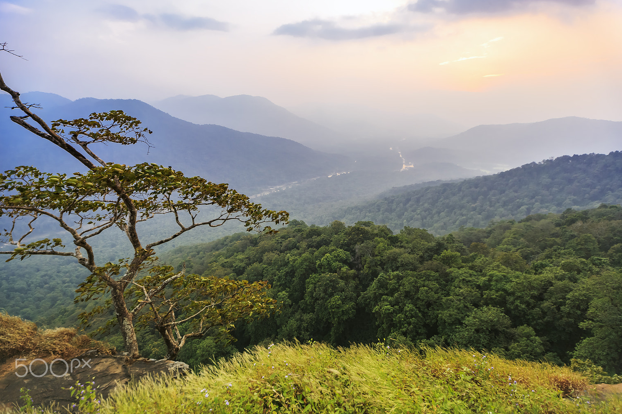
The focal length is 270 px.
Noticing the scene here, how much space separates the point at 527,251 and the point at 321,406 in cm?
3247

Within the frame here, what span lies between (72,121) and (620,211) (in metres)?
57.9

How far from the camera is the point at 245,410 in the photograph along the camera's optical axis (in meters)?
4.40

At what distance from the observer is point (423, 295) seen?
16117 millimetres

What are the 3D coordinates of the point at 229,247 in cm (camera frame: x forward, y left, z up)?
(4578, 1365, -693)

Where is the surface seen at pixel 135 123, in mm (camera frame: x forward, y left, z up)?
(6477, 4170, 1980)

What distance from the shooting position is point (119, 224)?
6963 mm

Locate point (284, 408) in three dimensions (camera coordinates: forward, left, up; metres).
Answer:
(4.32, 0.41, -3.20)

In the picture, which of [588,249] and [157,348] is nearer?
[157,348]

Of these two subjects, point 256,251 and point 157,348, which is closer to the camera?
point 157,348

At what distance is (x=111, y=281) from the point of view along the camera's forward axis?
6.20 metres

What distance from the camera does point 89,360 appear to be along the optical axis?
21.7ft

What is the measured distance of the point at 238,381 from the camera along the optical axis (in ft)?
16.4

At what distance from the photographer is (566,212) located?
49.6m

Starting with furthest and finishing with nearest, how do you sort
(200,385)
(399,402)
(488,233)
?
(488,233) → (200,385) → (399,402)

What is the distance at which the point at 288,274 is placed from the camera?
24.7 meters

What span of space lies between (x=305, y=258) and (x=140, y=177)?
20.3m

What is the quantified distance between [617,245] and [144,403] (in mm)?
36019

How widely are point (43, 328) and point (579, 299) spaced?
23.1 metres

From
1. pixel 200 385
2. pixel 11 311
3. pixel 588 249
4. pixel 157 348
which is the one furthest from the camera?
pixel 11 311

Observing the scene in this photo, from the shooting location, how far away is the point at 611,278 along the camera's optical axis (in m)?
14.5

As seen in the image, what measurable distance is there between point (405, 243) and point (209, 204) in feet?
73.1
